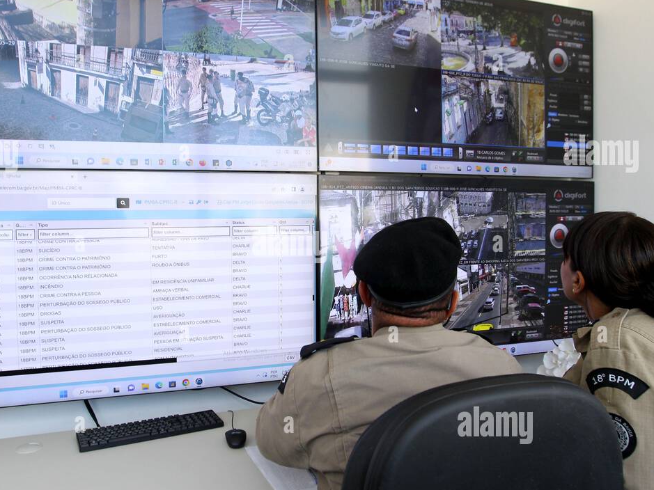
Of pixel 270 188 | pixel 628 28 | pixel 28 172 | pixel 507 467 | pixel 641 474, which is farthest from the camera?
pixel 628 28

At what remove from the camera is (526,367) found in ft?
7.85

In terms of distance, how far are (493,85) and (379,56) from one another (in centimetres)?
53

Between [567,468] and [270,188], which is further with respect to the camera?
[270,188]

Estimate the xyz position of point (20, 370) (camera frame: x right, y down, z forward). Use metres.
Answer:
(-0.96, 0.39, 1.56)

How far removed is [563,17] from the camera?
7.89 feet

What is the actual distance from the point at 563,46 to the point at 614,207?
0.73 m

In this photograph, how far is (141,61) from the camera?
5.70ft

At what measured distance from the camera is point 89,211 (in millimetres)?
1651

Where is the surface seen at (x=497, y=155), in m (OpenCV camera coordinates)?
(0.71, -0.37, 2.28)

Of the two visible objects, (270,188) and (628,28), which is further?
(628,28)

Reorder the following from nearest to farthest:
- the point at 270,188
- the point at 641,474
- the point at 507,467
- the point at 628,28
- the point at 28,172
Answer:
the point at 507,467, the point at 641,474, the point at 28,172, the point at 270,188, the point at 628,28

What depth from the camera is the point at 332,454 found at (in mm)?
1032

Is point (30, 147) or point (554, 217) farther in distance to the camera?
point (554, 217)

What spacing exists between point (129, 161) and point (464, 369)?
1.25m

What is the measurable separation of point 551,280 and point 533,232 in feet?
0.75

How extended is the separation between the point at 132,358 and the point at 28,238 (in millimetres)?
502

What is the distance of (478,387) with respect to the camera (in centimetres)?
78

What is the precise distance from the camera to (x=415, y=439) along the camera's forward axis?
73 cm

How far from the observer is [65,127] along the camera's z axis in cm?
165

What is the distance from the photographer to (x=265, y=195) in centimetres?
189

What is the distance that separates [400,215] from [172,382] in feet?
3.47

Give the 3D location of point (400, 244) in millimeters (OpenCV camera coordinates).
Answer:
(158, 1, 1166)
